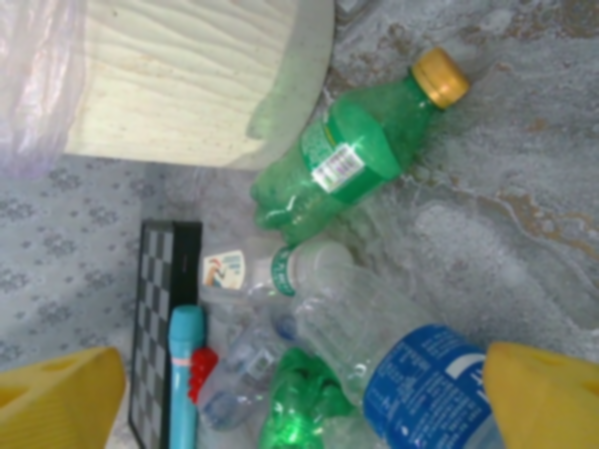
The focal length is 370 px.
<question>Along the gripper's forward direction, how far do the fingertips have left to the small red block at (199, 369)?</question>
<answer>I'd say 0.262 m.</answer>
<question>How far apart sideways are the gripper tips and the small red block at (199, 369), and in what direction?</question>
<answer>Just about 0.125 m to the left.</answer>
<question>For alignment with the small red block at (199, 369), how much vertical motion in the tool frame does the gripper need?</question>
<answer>The small red block at (199, 369) is 0.283 m down.</answer>
